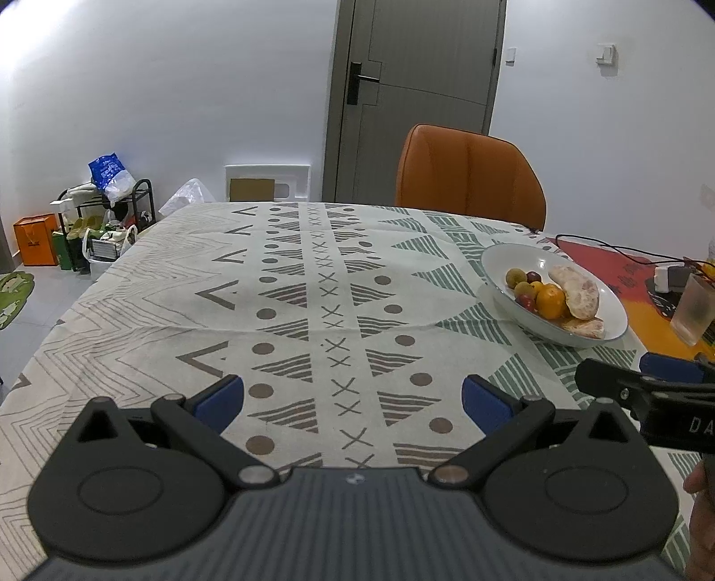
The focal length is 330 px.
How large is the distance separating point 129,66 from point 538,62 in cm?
206.2

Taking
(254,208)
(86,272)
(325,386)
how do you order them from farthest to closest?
1. (86,272)
2. (254,208)
3. (325,386)

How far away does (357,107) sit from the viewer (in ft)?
4.871

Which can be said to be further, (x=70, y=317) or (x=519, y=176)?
(x=519, y=176)

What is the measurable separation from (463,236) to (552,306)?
0.720 ft

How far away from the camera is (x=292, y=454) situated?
0.627ft

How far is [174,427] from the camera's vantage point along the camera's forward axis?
0.234 ft

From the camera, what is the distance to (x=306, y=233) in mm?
461

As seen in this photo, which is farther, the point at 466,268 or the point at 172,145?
the point at 172,145

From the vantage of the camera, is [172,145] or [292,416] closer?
[292,416]

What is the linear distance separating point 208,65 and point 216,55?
6.7 cm

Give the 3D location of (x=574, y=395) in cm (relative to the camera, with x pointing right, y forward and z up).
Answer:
(20.3, 24.9, -8.9)

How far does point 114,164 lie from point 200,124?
1.819ft

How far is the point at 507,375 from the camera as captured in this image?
267mm

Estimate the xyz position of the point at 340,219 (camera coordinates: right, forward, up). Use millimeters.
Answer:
(-23, 515, 124)

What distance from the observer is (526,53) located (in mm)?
1117

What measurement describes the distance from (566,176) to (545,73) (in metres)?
0.509

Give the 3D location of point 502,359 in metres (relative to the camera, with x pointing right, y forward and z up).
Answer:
(0.136, 0.283, -0.057)

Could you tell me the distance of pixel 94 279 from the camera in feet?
4.522

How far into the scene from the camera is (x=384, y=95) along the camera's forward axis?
146.1 cm

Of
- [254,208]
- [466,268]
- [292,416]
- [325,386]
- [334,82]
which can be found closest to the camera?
[292,416]

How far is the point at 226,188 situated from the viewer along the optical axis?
1.600 meters

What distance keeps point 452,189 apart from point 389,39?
1.110 meters
